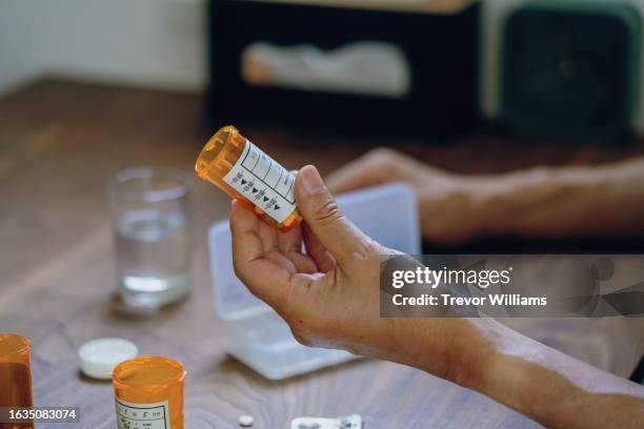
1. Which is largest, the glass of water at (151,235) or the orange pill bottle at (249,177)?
The glass of water.
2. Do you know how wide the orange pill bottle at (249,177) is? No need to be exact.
Around 3 cm.
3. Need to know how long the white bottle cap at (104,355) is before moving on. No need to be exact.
Around 4 cm.
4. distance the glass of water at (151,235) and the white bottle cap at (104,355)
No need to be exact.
Around 14 cm.
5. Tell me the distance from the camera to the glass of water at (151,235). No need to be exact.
Around 109 cm.
